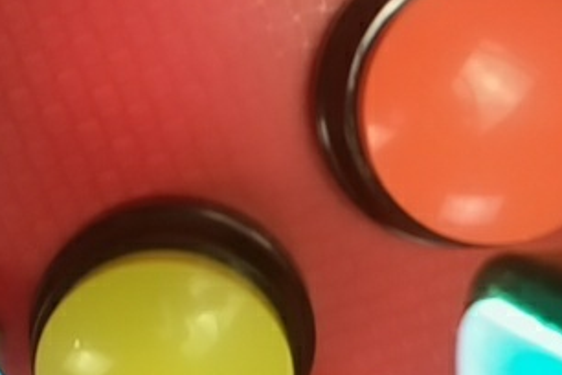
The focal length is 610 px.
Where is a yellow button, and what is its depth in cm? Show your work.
Pixel: (164, 359)
Edges: (35, 372), (292, 372)
Size in pixels = 292 − 35 = 257 px
True size ≈ 6.6 cm
Depth = focal length × true size ÷ size in pixels = 610 × 6.6 ÷ 257 = 15.7 cm
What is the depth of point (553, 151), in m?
0.15
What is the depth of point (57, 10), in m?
0.17
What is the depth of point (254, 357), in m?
0.15
